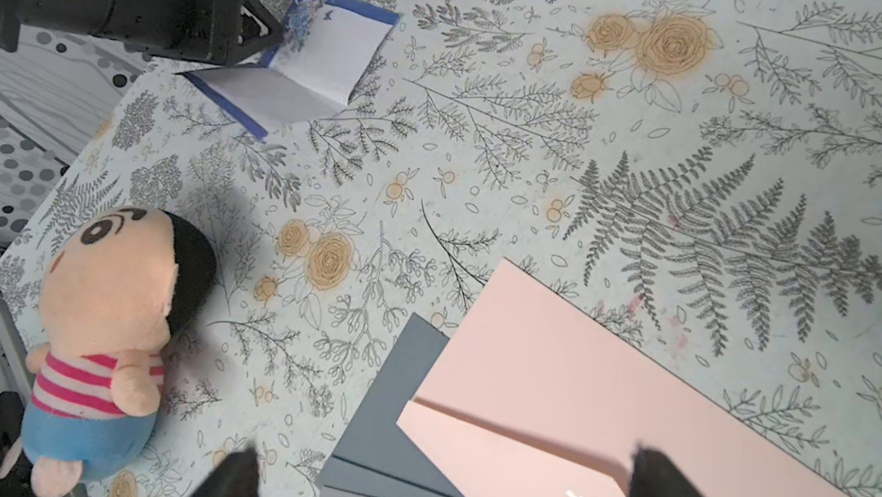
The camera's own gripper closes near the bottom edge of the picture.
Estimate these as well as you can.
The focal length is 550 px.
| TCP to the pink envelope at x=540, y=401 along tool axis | 15.0 cm |
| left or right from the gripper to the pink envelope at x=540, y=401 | right |
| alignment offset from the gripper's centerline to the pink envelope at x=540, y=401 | 5.1 cm to the right; 14.8 cm down |
